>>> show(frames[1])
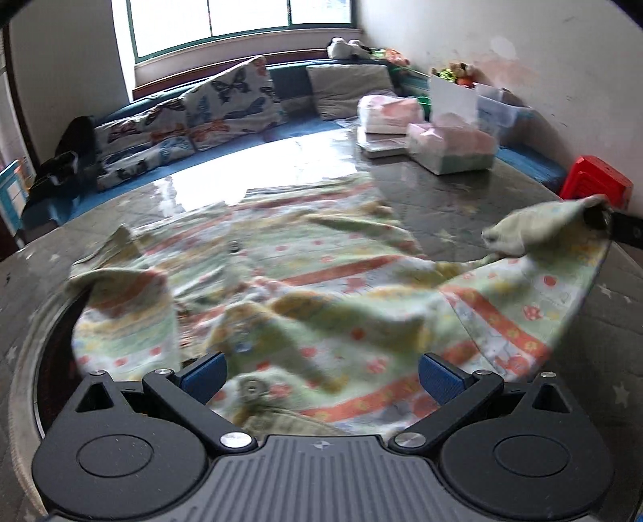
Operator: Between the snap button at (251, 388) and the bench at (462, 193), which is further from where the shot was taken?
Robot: The bench
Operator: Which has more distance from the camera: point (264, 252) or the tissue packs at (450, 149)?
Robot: The tissue packs at (450, 149)
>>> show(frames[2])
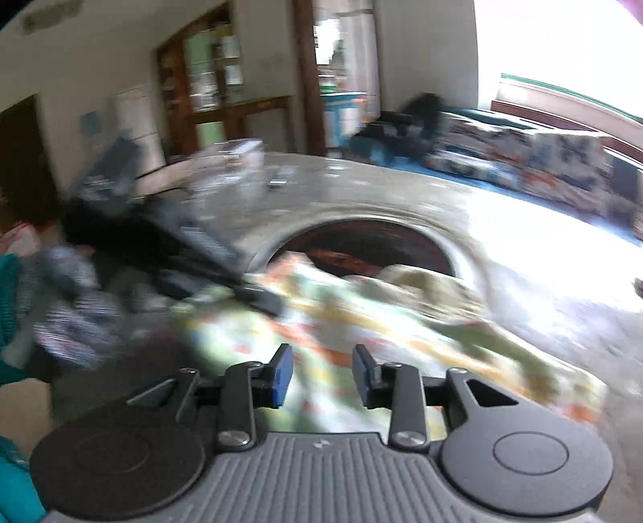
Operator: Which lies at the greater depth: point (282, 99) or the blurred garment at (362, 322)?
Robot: Point (282, 99)
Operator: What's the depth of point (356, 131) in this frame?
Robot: 1485 mm
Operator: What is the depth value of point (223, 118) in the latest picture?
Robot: 2378 mm
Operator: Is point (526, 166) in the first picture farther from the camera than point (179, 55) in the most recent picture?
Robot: No
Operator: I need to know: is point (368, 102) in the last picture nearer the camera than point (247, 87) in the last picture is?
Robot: No
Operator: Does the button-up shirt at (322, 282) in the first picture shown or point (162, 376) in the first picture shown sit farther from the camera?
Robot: The button-up shirt at (322, 282) in the first picture shown
